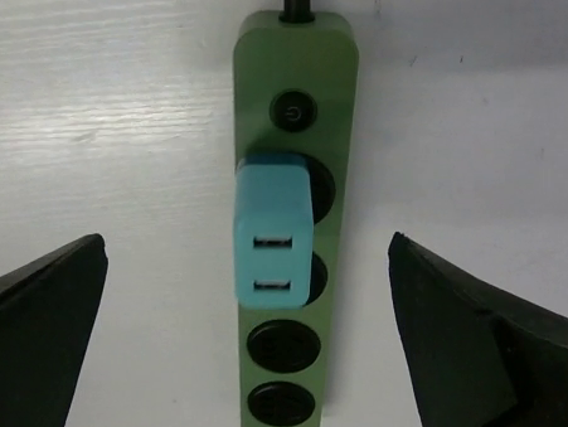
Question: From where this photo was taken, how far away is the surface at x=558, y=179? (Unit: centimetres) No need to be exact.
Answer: 23

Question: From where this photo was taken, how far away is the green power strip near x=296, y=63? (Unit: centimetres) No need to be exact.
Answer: 17

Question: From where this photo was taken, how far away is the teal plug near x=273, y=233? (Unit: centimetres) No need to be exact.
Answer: 15

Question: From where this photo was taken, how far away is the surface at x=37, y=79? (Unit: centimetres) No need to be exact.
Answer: 21

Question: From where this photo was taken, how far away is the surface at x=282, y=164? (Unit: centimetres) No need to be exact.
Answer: 18

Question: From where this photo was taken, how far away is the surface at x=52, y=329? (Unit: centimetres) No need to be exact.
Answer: 11

